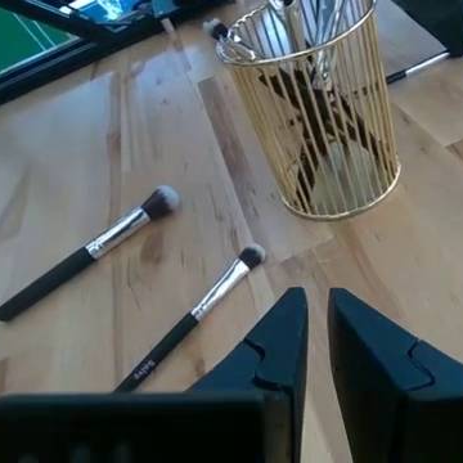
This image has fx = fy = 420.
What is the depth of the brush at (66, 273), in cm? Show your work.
Physical span ~ 14.2 cm
Opposite edges: (3, 321), (175, 192)
Apparent span = sqrt((175 - 3)**2 + (321 - 192)**2) = 215 px
Distance = focal length * physical span / apparent span = 420 * 14.2 / 215 = 27.7 cm
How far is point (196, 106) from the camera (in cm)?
41.1
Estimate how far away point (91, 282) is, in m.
0.28
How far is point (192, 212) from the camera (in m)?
0.30
